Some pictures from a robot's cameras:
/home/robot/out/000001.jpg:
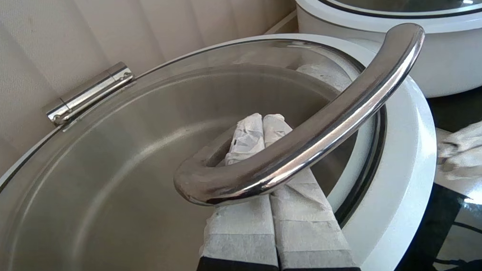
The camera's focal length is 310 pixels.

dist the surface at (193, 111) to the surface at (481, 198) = 33 cm
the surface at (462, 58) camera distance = 38 cm
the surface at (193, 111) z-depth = 39 cm
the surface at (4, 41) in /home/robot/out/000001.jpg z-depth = 33 cm
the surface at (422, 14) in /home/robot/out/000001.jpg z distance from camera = 36 cm
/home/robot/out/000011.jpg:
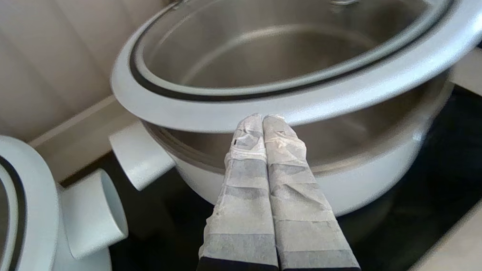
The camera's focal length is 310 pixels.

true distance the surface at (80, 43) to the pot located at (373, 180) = 42 cm
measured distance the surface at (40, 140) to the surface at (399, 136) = 46 cm
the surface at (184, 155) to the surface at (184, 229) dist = 12 cm
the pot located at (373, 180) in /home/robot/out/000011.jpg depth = 27 cm
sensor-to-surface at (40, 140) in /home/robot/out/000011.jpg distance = 44 cm
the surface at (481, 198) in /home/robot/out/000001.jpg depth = 31 cm
